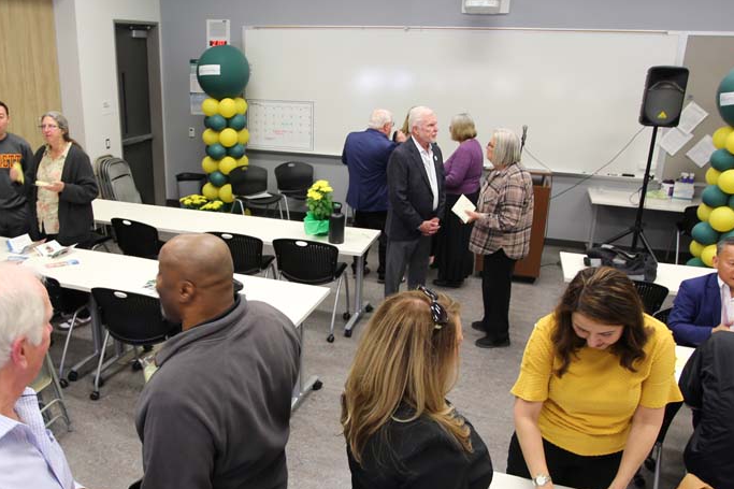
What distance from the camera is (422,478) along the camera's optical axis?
4.50 ft

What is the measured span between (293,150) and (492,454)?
4.97 metres

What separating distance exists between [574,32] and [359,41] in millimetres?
2252

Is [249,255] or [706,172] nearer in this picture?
[249,255]

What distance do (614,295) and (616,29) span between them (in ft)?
18.0

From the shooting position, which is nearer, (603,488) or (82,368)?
(603,488)

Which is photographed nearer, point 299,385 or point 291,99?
point 299,385

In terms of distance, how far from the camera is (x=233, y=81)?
6867mm

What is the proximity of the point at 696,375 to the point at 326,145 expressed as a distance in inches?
221

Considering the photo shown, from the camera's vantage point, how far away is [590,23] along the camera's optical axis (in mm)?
6563

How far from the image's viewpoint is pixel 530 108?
6866 mm

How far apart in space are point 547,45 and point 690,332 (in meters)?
4.30

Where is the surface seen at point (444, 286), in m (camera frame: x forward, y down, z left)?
(6.05, 0.40, -0.72)

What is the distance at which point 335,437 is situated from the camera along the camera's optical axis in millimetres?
3541

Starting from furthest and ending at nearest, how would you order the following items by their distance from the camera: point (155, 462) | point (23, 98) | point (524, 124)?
1. point (524, 124)
2. point (23, 98)
3. point (155, 462)

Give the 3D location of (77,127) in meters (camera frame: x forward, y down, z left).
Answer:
(6.43, -1.26, 3.12)

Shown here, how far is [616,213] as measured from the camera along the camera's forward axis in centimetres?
705

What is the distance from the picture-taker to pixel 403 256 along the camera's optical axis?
488 centimetres

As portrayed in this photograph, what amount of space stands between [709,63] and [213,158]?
523 centimetres

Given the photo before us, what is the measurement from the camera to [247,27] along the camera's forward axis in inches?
291

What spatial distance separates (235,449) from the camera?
1524 millimetres

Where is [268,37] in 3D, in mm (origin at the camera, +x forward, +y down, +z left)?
(7343, -2464, 1198)

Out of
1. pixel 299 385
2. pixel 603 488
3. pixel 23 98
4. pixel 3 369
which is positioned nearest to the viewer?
pixel 3 369
